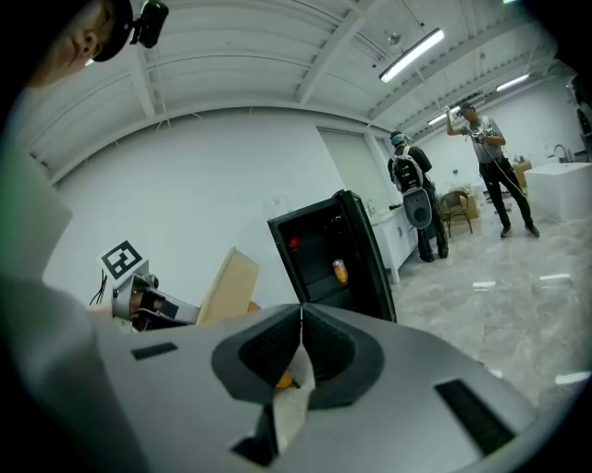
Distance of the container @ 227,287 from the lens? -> The depth is 13.3 centimeters.
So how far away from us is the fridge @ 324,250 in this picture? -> It's about 92.1 centimeters away.
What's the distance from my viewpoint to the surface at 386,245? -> 138.5 centimeters, roughly.
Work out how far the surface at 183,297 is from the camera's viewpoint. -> Close to 93.1 centimeters.
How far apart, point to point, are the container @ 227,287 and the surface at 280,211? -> It comes to 110.4 centimeters.
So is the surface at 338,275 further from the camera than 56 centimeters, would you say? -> yes
